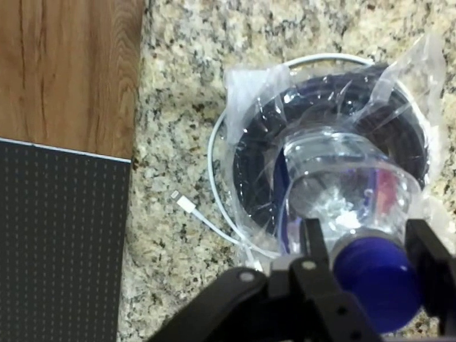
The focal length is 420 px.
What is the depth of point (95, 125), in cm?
111.3
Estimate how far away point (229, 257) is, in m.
0.330
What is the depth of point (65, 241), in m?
1.217
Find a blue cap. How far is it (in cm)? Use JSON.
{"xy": [373, 271], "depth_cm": 14.1}
